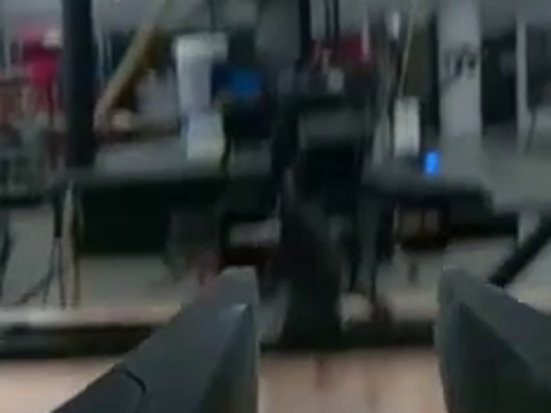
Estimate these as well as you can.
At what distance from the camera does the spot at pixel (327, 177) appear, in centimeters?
That's 60.5 centimeters.
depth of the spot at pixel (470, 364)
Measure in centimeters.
Estimated at 9.1 centimeters.
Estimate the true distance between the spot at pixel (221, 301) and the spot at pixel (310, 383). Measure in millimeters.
That's roughly 655 millimeters.
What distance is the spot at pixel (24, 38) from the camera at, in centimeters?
It's roughly 408.2 centimeters from the lens.
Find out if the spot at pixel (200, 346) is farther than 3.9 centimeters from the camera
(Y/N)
Y.
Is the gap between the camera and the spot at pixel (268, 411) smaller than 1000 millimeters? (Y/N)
Y.
